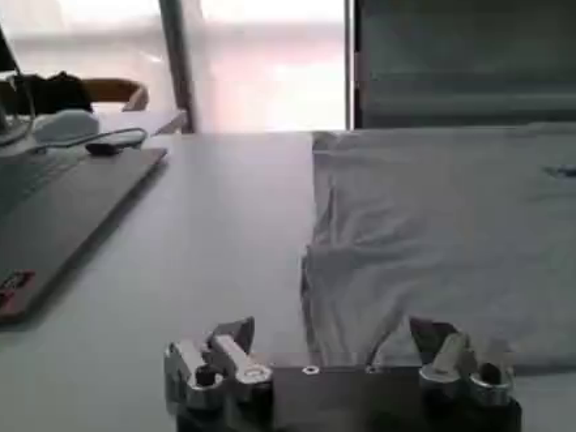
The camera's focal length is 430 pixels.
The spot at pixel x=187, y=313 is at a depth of 10.8 inches.
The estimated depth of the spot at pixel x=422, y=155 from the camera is 21.0 inches.
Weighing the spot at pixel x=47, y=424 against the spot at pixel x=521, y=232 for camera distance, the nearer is the spot at pixel x=47, y=424.
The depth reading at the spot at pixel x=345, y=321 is 10.0 inches.
